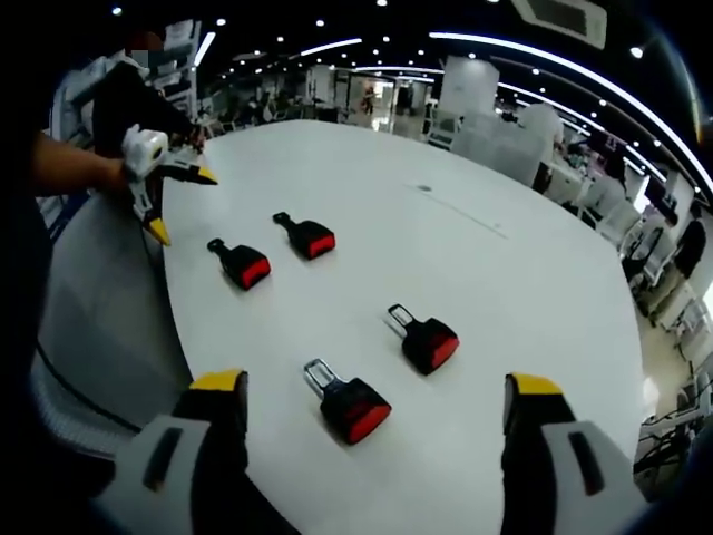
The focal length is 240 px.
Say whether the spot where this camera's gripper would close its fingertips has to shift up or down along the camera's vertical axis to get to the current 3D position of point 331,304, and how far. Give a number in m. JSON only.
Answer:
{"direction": "up", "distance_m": 0.023}

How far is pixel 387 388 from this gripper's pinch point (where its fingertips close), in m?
0.102

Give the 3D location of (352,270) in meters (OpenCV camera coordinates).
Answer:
(-0.016, -0.004, 0.330)

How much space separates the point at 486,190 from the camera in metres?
0.647

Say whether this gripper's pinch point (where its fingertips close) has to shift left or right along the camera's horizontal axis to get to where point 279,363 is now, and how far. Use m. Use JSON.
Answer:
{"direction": "left", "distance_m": 0.092}

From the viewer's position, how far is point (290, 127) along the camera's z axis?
1.284 m

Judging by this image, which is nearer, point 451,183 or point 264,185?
point 264,185

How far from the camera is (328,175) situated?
0.594 m

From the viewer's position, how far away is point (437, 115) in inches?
100.69

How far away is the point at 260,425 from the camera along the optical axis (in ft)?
0.556

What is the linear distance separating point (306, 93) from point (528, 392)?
6.230 m

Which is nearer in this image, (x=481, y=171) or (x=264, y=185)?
(x=264, y=185)

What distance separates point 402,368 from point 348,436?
0.094 meters

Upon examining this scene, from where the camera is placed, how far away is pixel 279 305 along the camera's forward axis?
0.275 m

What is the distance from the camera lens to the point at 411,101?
173.52 inches

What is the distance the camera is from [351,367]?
22.6 cm

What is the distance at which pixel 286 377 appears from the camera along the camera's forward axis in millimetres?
210

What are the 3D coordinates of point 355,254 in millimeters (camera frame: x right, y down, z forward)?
(-12, -27, 356)

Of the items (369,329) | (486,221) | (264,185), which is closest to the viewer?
(369,329)

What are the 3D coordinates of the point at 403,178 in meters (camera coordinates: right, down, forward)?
(0.111, -0.261, 0.615)

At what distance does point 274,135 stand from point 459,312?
128.9 centimetres

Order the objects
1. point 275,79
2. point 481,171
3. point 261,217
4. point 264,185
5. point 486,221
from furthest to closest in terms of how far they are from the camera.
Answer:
point 275,79
point 481,171
point 264,185
point 486,221
point 261,217

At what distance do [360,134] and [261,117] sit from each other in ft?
15.697

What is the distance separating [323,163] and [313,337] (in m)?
0.603

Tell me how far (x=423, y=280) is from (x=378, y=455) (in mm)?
234

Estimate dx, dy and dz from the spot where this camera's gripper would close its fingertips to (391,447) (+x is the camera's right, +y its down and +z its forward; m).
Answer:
(0.021, 0.094, 0.042)

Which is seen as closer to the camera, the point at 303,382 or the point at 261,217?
the point at 303,382
